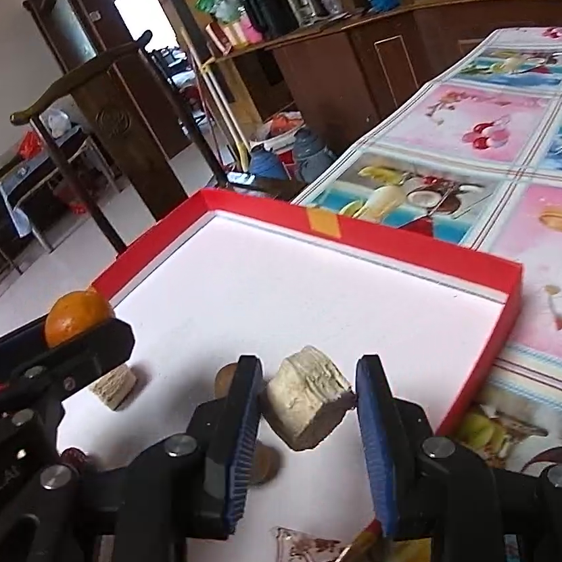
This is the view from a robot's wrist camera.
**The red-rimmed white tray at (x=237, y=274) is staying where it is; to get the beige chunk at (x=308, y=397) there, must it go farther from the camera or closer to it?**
farther

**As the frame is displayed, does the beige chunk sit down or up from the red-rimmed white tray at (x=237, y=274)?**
down

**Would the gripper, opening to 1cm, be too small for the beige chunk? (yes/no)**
yes

